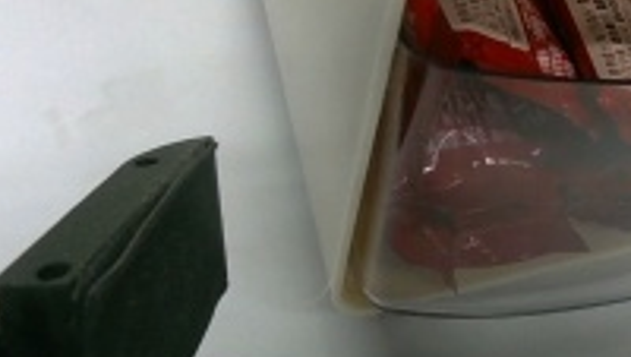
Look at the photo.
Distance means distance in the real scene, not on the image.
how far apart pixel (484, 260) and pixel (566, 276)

Close to 0.9 in.

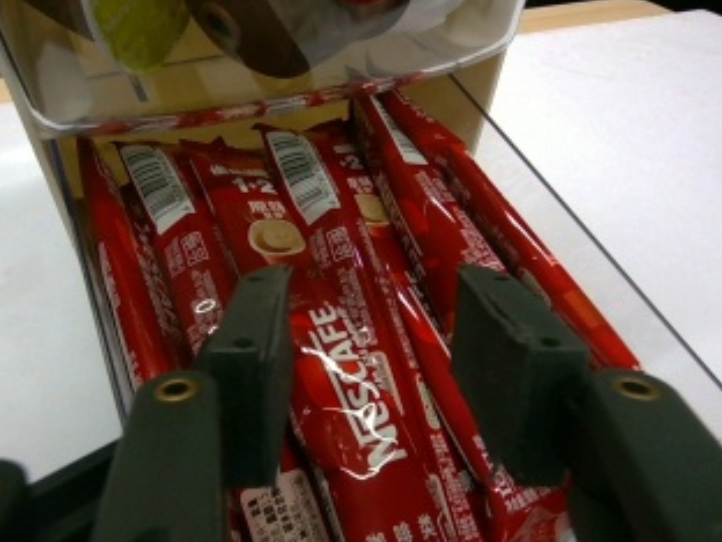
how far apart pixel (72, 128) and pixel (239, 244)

Close to 1.9 in.

